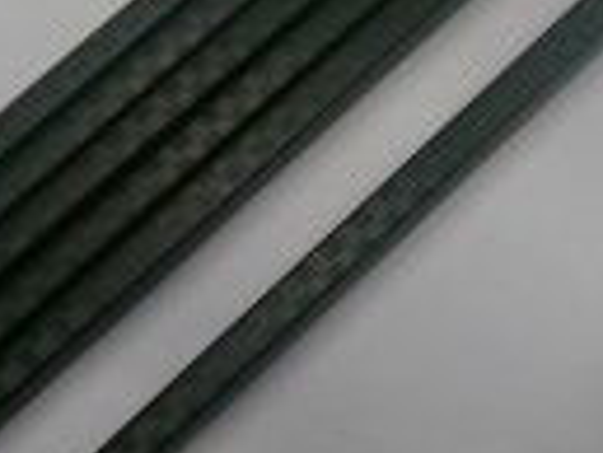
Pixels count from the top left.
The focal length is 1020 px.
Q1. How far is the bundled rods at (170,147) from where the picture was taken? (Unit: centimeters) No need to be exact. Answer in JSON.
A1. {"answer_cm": 12}

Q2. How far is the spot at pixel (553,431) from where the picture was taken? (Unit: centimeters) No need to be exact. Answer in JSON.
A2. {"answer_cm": 11}

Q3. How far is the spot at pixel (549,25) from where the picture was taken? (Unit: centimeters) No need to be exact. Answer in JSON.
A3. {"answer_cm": 14}

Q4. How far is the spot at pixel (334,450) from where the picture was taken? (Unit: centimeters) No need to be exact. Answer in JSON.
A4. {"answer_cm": 11}

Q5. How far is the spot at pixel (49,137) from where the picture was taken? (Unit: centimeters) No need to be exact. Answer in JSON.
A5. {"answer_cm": 12}

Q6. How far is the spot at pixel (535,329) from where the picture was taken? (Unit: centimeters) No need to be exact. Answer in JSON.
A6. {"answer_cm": 12}

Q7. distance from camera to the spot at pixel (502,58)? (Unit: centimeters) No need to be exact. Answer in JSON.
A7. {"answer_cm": 14}

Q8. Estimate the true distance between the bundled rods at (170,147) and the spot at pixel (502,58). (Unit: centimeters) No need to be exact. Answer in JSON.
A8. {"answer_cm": 5}

